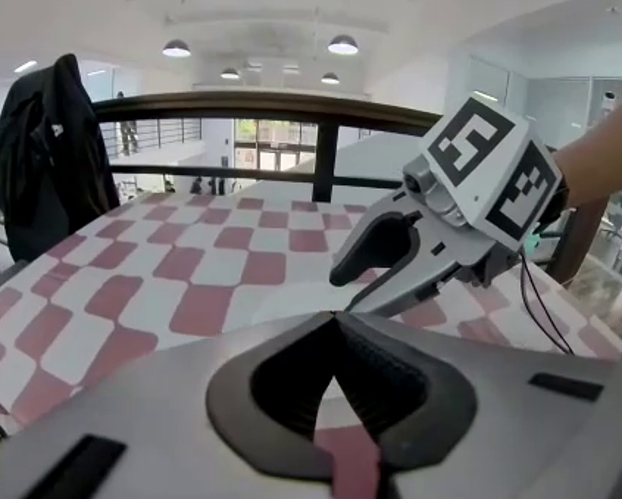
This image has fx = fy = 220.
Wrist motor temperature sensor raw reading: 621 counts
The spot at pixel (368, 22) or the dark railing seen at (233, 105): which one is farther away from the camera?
The spot at pixel (368, 22).
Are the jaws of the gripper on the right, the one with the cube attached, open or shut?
The jaws of that gripper are open.
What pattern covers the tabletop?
The tabletop has a checkered pattern of white and dull red.
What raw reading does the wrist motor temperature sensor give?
The wrist motor temperature sensor gives a raw reading of 621 counts.
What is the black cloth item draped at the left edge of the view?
It looks like a black jacket.
